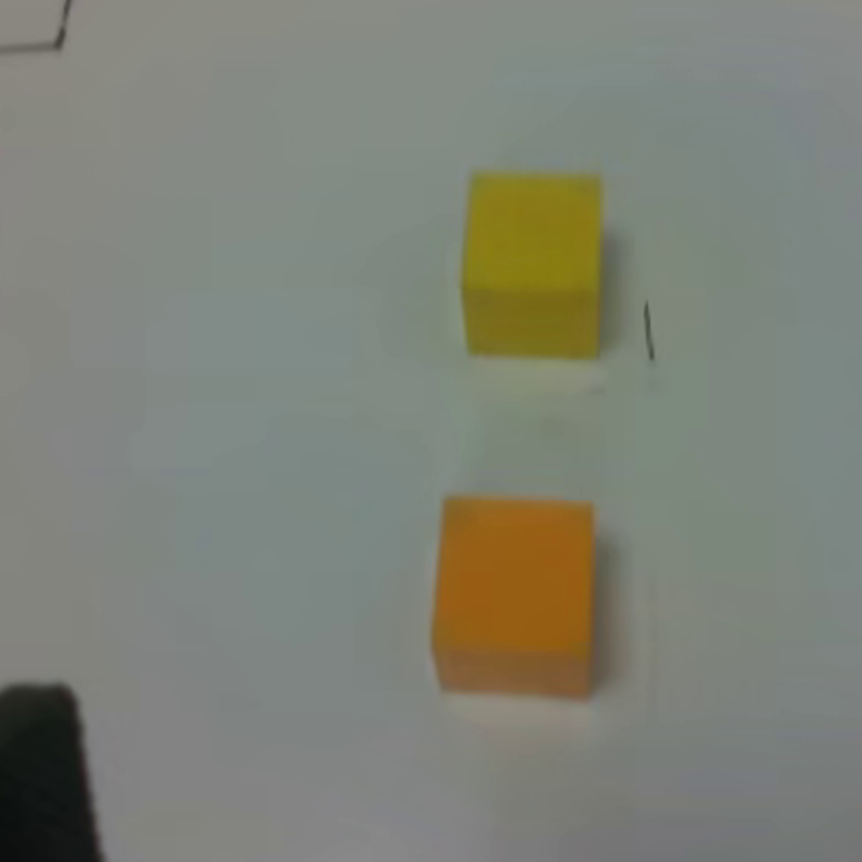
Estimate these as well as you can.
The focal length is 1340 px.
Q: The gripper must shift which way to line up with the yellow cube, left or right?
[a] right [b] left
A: a
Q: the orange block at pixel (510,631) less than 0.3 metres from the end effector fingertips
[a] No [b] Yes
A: b
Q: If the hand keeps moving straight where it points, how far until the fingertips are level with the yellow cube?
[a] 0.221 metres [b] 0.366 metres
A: a
